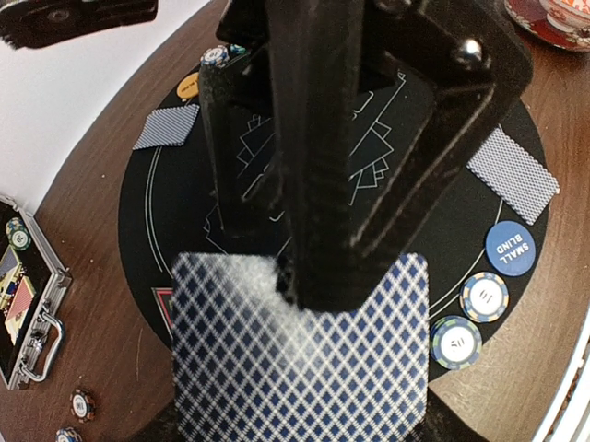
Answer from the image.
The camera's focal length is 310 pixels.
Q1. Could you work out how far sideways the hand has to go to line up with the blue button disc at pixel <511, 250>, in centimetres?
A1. right by 17.2 centimetres

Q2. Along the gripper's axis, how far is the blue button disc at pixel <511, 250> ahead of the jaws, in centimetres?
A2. 13.2 centimetres

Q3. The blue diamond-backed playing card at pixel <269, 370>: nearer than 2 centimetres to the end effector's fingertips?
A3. no

